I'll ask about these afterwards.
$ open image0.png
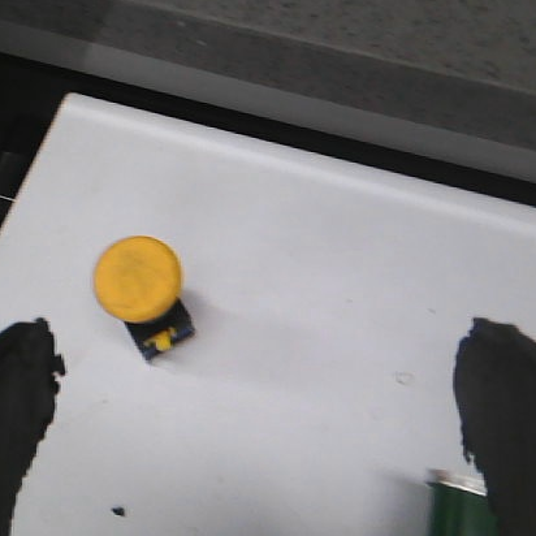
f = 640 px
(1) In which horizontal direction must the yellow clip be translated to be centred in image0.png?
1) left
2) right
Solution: 2)
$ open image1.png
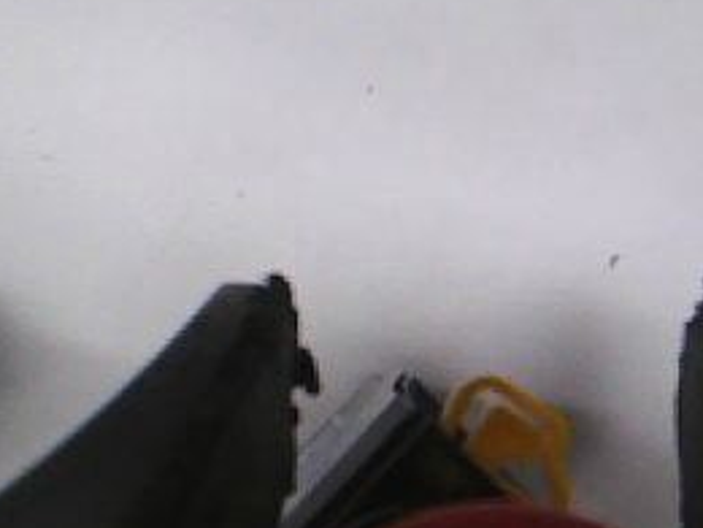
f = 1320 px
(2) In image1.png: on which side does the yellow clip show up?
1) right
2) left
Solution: 1)
